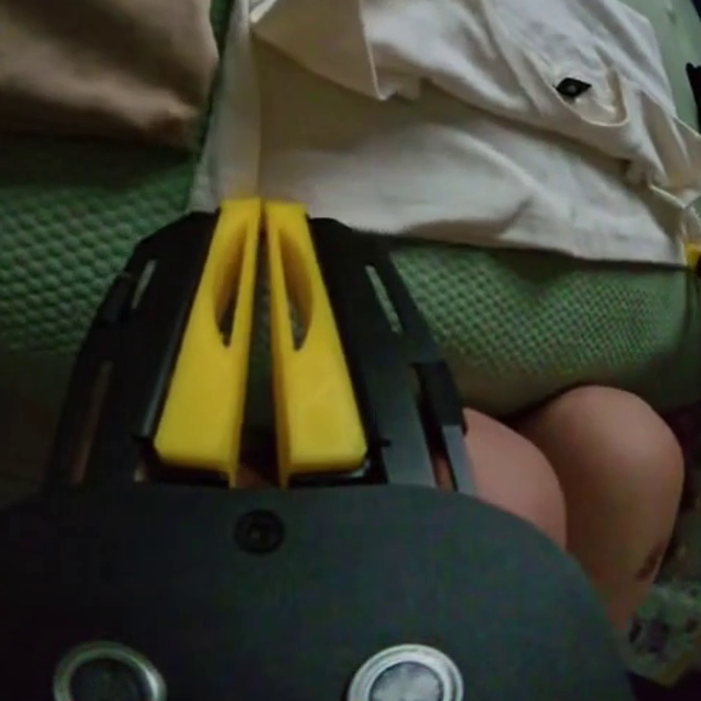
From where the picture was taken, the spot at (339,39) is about 140 millimeters away.
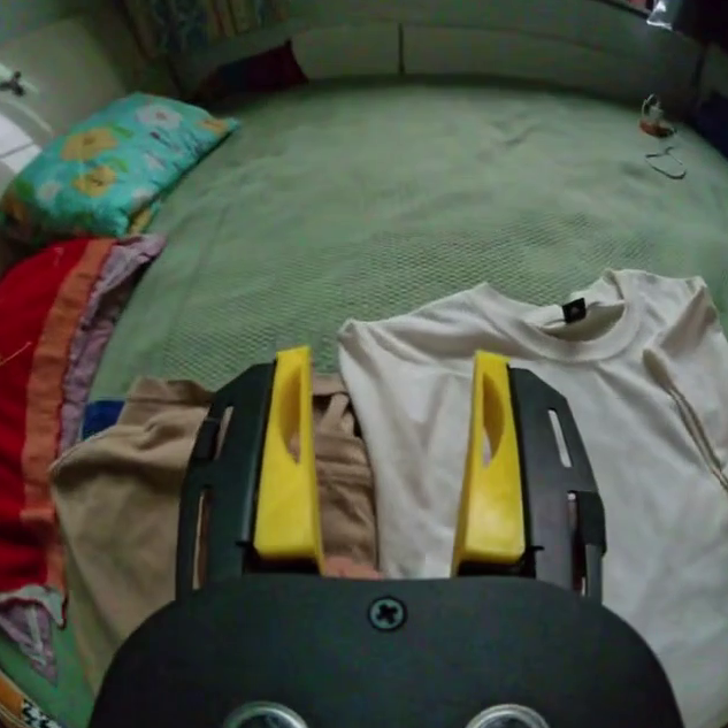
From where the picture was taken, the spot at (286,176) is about 550 millimeters away.
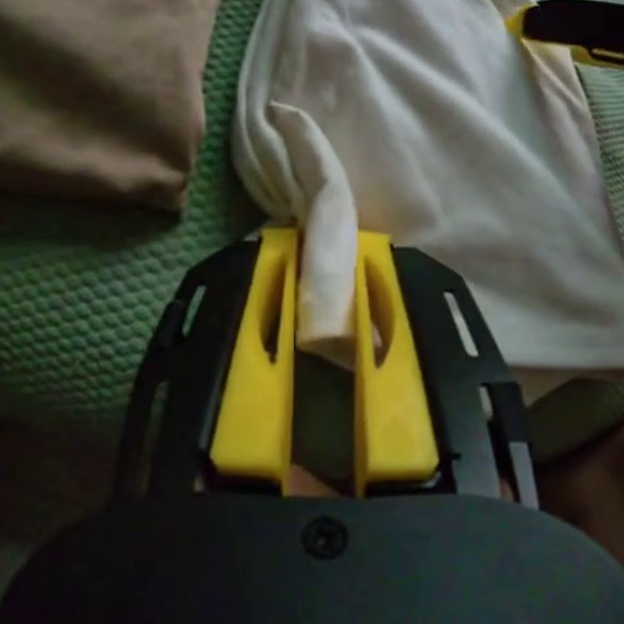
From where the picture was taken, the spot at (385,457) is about 68 millimeters away.
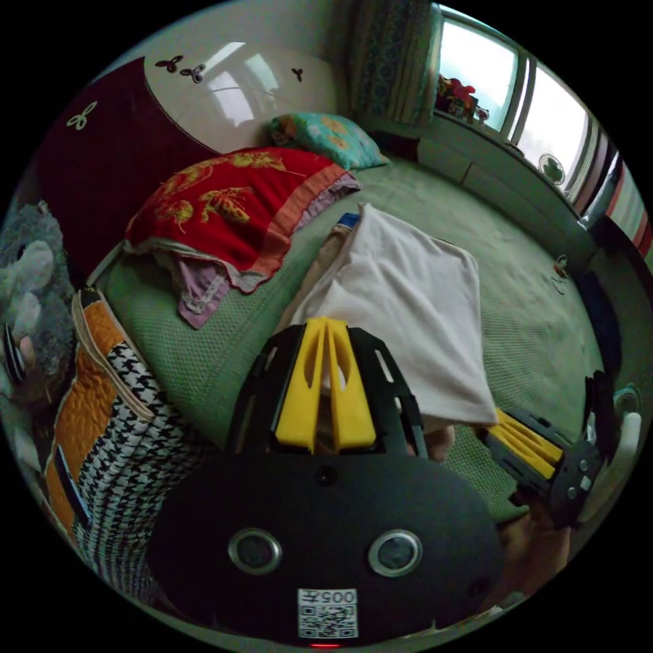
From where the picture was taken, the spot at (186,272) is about 260 millimeters away.
